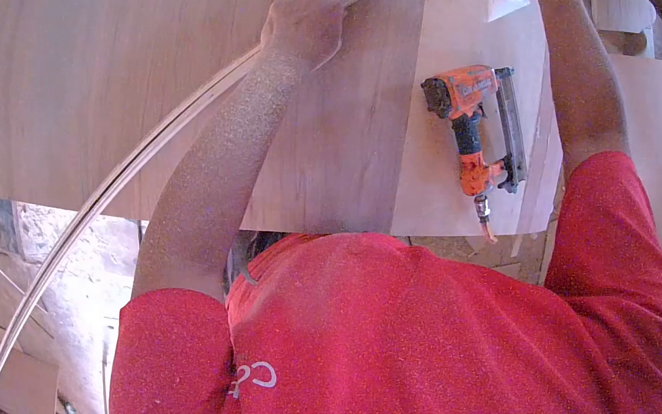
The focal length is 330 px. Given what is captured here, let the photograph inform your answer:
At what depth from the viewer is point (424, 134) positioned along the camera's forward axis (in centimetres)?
46.7

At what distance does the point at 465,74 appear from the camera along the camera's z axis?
39.4 cm

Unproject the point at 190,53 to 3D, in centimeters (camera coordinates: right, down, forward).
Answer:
(-19.3, -19.8, 37.0)

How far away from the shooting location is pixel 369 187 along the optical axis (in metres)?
0.48

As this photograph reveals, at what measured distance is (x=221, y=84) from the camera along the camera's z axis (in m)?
0.35

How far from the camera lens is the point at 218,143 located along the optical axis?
0.27 metres

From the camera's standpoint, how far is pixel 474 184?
1.523 feet

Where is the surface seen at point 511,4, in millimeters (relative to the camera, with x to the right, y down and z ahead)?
(257, -292, 350)

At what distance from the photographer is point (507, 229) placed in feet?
1.83

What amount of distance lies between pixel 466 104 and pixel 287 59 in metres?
0.25

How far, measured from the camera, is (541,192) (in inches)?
21.92

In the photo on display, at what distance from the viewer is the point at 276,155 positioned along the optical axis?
43.8 cm

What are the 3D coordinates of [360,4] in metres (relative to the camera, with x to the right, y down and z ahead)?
(0.035, -0.281, 0.390)
